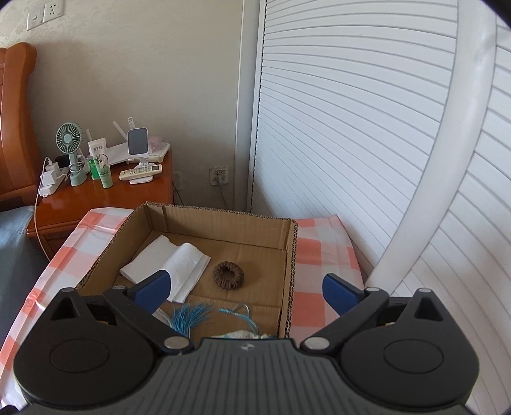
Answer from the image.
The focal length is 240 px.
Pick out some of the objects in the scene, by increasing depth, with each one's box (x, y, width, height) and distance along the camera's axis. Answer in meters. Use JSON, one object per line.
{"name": "blue tassel", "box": [171, 303, 42, 35], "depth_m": 0.265}
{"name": "brown hair tie", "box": [212, 261, 32, 29], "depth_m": 0.315}
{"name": "white cloth", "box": [120, 235, 90, 68], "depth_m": 0.331}
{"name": "cardboard box", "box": [77, 202, 220, 141], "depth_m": 0.387}
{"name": "wooden nightstand", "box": [26, 150, 147, 109], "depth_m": 0.528}
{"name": "white tube", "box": [88, 138, 19, 21], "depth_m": 0.553}
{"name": "green handheld fan", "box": [56, 122, 31, 64], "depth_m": 0.564}
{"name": "white power strip", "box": [39, 167, 30, 31], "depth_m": 0.579}
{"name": "green tube", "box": [94, 154, 19, 35], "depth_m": 0.601}
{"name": "white remote control", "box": [119, 164, 43, 17], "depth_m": 0.648}

